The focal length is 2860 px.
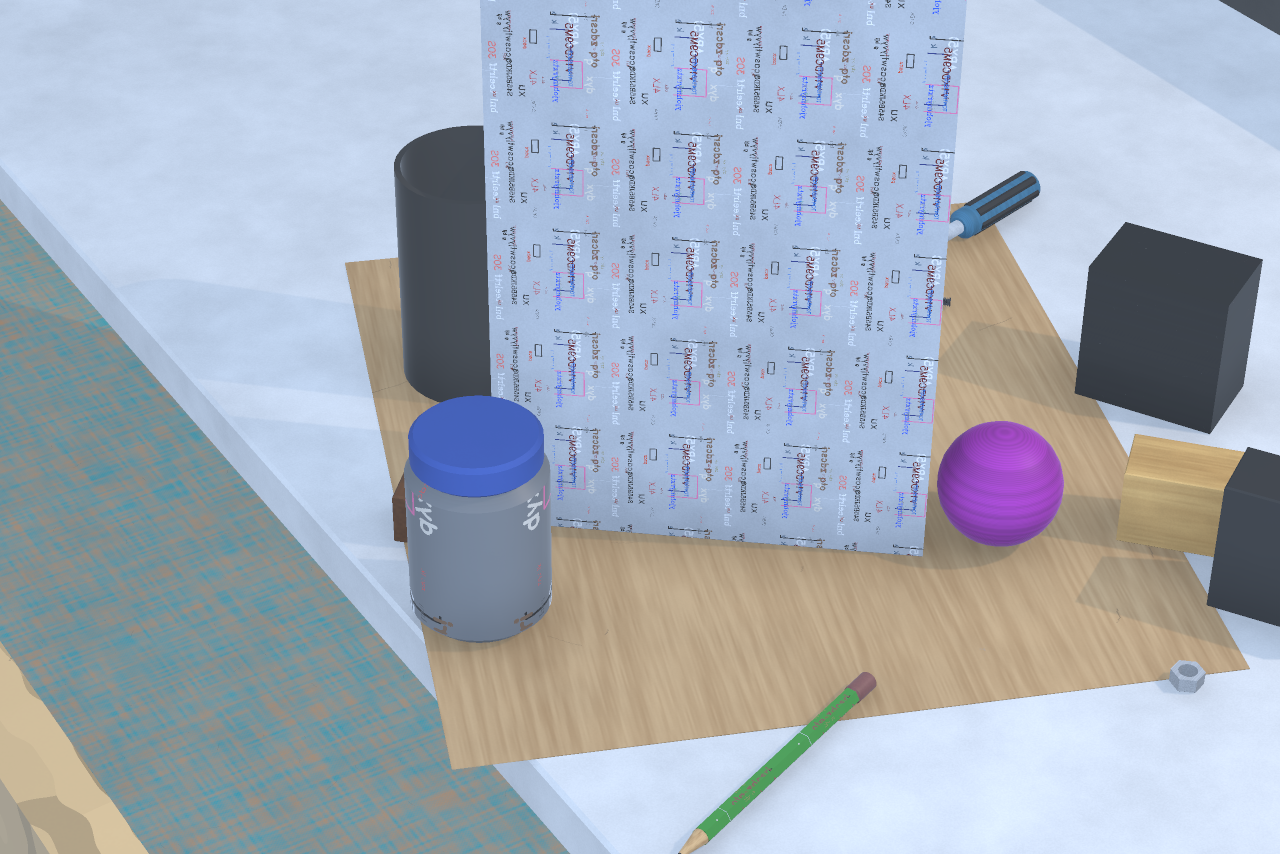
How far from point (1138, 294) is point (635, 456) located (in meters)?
0.259

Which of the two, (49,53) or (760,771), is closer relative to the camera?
(760,771)

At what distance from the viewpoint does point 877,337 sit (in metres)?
1.225

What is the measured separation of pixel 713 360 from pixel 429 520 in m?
0.145

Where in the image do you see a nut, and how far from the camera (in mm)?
[1191, 673], 1221 mm

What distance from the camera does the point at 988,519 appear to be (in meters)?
1.266

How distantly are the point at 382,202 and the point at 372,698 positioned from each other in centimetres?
88.3

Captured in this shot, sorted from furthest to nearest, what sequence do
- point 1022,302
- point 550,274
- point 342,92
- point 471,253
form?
point 342,92 → point 1022,302 → point 471,253 → point 550,274

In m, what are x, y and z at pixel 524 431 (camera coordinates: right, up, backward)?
(-0.049, -0.002, -1.205)

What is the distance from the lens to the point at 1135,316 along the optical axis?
1.357 meters

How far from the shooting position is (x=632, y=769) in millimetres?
1173

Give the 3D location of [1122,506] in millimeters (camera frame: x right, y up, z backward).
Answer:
(218, -36, -1289)

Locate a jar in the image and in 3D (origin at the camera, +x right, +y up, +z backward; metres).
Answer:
[478,519], at (-0.067, -0.039, -1.193)

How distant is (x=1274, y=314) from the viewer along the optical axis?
1.458m

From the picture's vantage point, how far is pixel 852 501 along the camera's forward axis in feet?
4.189

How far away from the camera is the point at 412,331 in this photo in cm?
137.8

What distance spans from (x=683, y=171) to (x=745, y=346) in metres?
0.089

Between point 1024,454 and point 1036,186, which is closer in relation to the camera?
point 1024,454

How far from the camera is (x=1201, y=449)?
1294 millimetres
